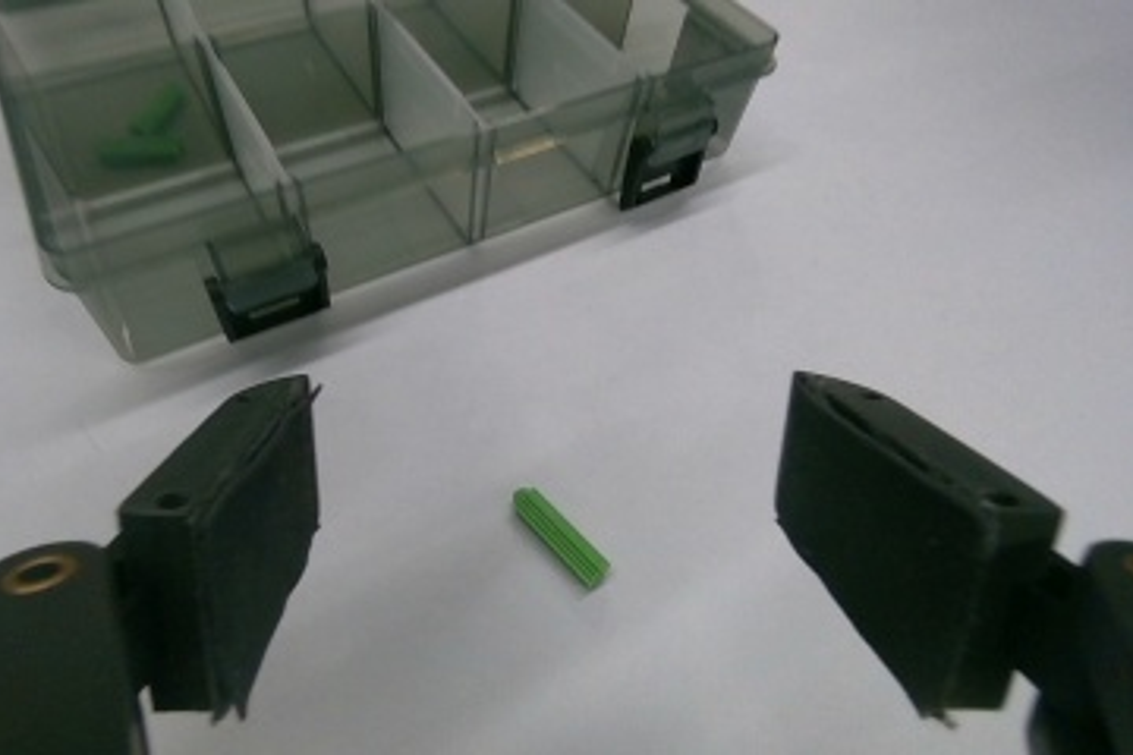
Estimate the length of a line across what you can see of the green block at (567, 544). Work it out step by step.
Physical size ≈ 2.6 cm
Opposite edges: (516, 493), (603, 579)
Size in pixels = √((603 - 516)² + (579 - 493)²) = 122 px
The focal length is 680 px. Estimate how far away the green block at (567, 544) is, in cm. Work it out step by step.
Depth = focal length × physical size / size in pixels = 680 × 2.6 / 122 = 14.5 cm
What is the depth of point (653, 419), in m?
0.167
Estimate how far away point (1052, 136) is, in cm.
24.4
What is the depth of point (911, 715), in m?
0.133
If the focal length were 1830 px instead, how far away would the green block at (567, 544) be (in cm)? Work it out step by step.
Depth = focal length × physical size / size in pixels = 1830 × 2.6 / 122 = 39.0 cm
